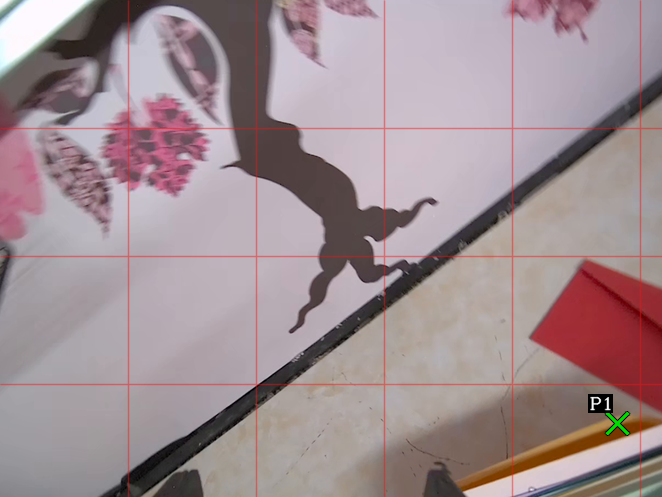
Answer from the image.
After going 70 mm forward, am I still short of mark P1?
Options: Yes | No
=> Yes
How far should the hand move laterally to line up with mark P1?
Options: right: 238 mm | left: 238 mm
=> right: 238 mm
